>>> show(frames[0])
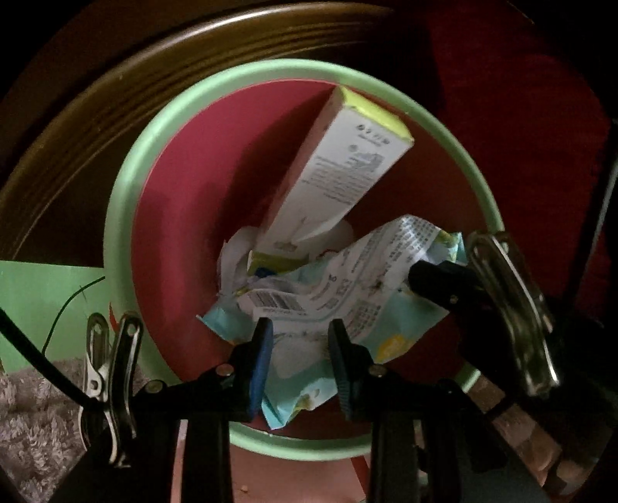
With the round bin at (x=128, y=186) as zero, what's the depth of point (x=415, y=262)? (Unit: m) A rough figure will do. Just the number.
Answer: 0.04
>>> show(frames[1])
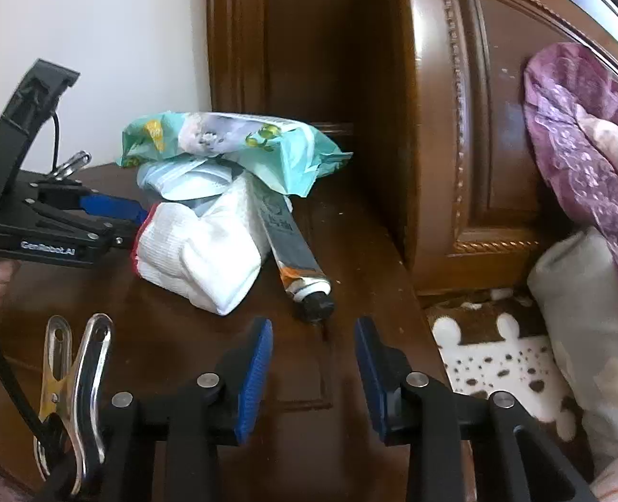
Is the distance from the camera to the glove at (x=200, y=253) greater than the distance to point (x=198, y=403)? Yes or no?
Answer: yes
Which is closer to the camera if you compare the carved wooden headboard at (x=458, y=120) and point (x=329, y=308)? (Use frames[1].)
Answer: point (x=329, y=308)
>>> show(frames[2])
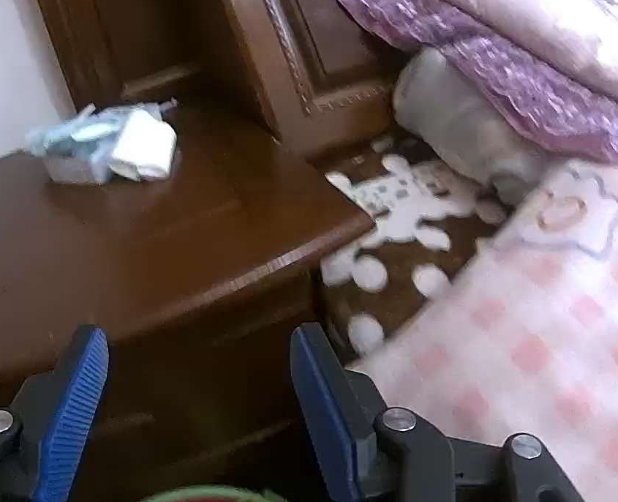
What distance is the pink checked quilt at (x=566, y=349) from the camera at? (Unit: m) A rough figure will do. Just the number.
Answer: 0.19
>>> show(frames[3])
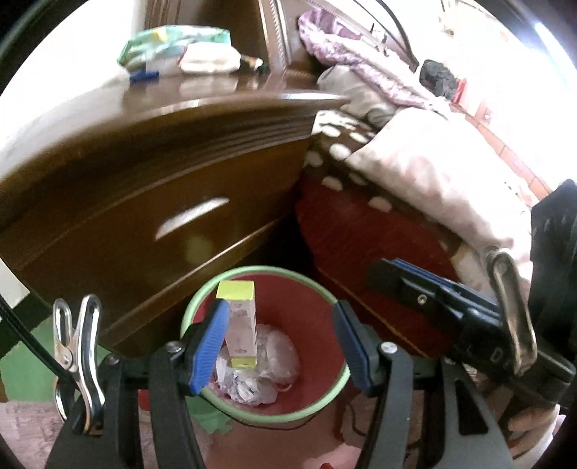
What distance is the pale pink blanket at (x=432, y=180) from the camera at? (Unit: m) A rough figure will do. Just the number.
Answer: 0.20
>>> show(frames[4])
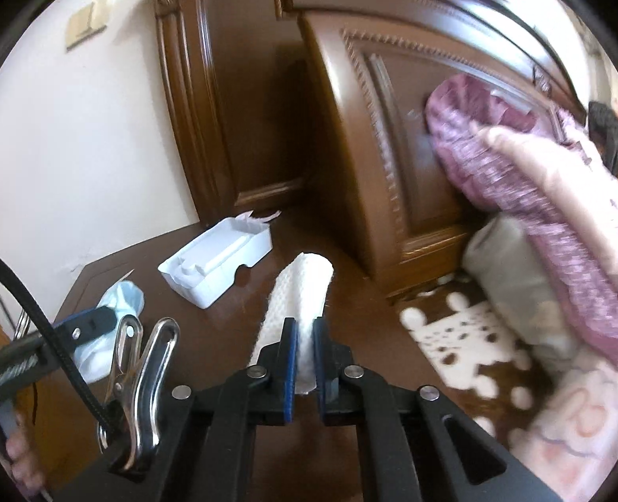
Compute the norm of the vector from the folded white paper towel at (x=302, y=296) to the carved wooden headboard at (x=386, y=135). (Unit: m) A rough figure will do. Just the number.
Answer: 0.19
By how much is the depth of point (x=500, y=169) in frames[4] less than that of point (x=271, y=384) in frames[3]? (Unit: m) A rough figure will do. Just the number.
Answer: 0.20
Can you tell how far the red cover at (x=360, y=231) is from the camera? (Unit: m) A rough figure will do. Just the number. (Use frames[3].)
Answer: 0.33
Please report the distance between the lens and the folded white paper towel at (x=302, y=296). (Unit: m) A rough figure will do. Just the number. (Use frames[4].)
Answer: 0.12
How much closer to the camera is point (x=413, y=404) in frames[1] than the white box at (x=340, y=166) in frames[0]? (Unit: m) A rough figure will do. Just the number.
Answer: 0.08
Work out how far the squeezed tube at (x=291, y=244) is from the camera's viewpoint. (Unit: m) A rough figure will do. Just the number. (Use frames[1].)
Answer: 0.17
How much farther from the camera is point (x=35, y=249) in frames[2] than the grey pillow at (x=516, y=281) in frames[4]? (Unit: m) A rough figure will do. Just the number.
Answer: 0.11
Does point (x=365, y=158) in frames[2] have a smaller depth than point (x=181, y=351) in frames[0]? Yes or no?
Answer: no
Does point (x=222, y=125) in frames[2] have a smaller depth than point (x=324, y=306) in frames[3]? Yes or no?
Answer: no
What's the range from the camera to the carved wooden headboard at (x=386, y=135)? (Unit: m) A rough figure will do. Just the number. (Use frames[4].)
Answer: 0.22
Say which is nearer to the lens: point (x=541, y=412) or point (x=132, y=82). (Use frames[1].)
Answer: point (x=541, y=412)
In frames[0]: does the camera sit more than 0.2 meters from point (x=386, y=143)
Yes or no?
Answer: no
